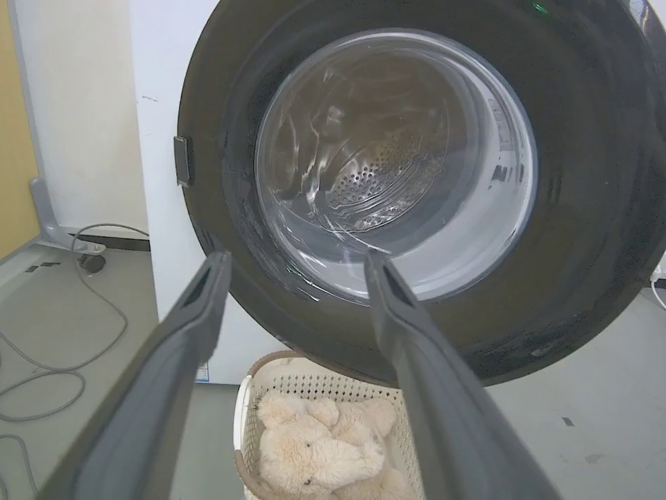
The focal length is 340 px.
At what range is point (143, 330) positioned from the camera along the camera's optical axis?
78.1 centimetres

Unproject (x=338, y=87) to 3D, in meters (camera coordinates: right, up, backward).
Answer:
(0.007, 0.211, -0.438)

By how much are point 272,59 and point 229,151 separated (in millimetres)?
119

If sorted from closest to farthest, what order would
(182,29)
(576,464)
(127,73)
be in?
(182,29) → (576,464) → (127,73)

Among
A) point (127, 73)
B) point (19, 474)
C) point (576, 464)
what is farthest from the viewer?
point (127, 73)

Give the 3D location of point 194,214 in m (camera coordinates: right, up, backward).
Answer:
(-0.186, 0.047, -0.442)

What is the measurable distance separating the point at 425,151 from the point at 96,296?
88.7cm

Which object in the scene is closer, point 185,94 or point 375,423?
point 185,94

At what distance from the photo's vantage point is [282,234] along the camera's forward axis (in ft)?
1.677

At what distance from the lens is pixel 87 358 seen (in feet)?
2.247

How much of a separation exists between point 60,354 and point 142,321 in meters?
0.178

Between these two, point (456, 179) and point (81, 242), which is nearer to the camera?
point (456, 179)

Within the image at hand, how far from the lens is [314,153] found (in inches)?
19.33

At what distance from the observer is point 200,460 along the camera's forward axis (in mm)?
553

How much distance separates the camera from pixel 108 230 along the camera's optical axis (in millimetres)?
1034

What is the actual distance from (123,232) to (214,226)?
785 mm

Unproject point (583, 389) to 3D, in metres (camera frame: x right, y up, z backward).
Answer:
(0.586, -0.326, -0.826)

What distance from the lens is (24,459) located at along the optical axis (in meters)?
0.496

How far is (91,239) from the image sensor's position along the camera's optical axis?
3.411ft

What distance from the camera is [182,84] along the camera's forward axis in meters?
0.393

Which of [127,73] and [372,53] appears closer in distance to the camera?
[372,53]

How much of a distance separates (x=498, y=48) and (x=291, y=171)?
290 mm

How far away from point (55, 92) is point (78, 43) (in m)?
0.150
